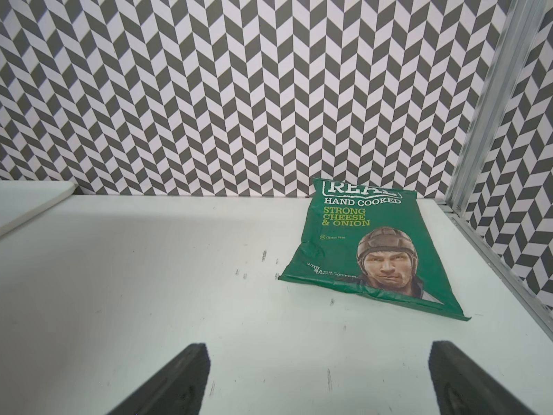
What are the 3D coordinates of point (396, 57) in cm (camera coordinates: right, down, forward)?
(18.3, -21.1, 34.0)

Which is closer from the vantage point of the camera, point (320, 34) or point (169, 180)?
point (320, 34)

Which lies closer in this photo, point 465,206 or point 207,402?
point 207,402

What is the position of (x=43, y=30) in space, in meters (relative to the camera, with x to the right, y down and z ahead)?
(-0.338, -0.240, 0.384)

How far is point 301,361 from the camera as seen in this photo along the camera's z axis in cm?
20.2

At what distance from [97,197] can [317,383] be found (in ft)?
1.655

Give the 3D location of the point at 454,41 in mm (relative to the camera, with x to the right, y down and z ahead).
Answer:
(262, -228, 321)

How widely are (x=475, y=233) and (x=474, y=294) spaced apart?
0.606ft

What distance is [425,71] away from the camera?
343 millimetres

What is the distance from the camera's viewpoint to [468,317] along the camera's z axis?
0.720 feet

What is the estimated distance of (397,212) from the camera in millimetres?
321

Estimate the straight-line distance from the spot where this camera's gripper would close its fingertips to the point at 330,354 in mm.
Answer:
137

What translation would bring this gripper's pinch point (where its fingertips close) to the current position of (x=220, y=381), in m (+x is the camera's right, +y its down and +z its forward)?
(-0.061, 0.083, 0.105)

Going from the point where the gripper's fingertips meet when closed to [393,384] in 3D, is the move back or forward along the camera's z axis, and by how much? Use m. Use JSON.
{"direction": "forward", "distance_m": 0.087}

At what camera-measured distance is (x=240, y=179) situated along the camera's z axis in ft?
1.517

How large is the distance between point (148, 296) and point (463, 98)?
52.5 centimetres

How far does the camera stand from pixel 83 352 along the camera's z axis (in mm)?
229

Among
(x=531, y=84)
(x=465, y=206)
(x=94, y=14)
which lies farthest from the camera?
(x=465, y=206)

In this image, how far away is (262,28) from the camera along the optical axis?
34.4 cm

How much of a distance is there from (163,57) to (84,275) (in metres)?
0.306

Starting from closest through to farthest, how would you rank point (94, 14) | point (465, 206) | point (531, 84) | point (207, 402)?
point (207, 402) → point (531, 84) → point (94, 14) → point (465, 206)

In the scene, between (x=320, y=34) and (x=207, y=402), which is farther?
(x=320, y=34)

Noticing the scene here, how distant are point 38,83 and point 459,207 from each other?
763mm

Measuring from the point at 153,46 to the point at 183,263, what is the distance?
0.305 metres

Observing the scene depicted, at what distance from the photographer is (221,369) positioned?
0.204 m

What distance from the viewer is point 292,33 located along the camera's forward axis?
0.343 meters

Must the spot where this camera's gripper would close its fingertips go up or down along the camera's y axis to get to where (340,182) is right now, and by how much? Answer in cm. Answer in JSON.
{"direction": "up", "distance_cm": 9.4}
